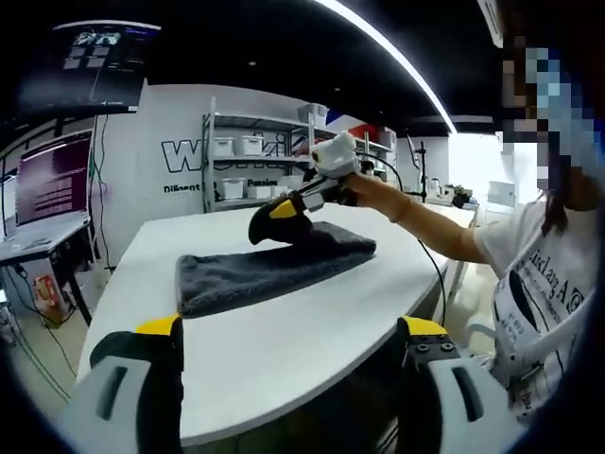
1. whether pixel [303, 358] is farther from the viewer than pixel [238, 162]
No
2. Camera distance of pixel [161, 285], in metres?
Around 0.30 m.
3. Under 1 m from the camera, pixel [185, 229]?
Yes
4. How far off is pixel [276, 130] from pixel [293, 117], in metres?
The distance is about 0.55 m.
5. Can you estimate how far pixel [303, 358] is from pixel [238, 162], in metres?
They're about 2.95 m apart.
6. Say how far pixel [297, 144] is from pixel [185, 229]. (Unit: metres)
That's roughly 3.04 m.
